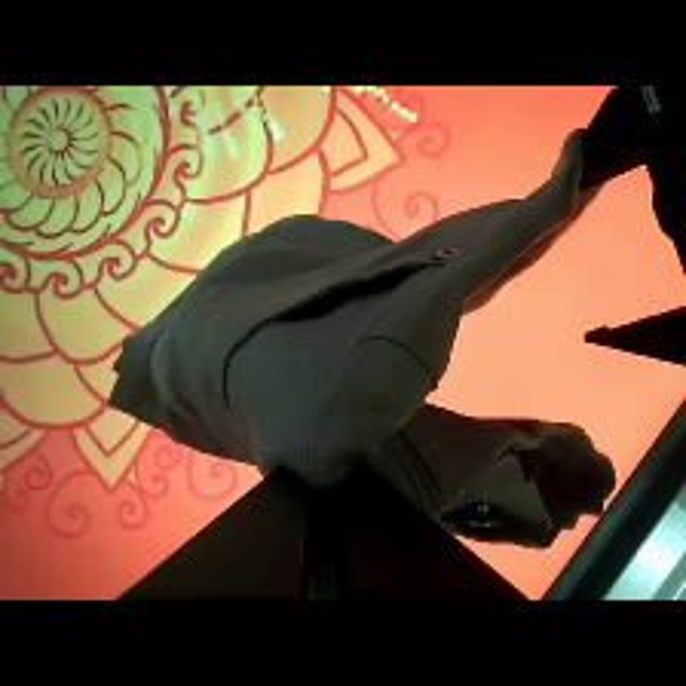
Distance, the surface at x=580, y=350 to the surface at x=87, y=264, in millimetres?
379 mm
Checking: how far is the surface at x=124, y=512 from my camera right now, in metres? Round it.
0.57 m
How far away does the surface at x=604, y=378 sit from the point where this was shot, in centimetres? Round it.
47 cm
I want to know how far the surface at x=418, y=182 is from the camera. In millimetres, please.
513 mm
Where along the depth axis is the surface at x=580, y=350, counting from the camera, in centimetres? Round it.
48 cm
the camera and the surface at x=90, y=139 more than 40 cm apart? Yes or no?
Yes
